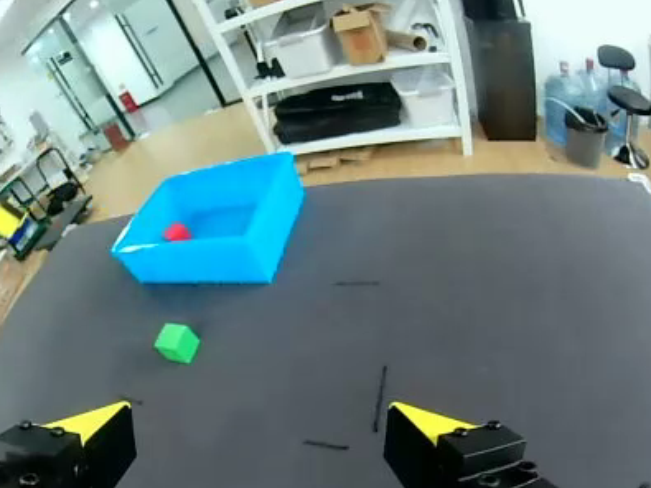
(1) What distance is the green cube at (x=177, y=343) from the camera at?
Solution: The depth is 12.5 inches.
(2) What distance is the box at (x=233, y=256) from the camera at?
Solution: The depth is 14.1 inches.
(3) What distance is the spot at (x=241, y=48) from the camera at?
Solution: The depth is 121.0 inches.
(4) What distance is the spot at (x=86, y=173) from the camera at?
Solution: The depth is 143.6 inches.
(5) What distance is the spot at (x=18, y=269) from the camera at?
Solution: The depth is 92.0 inches.
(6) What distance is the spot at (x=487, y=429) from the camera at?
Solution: The depth is 3.0 inches.
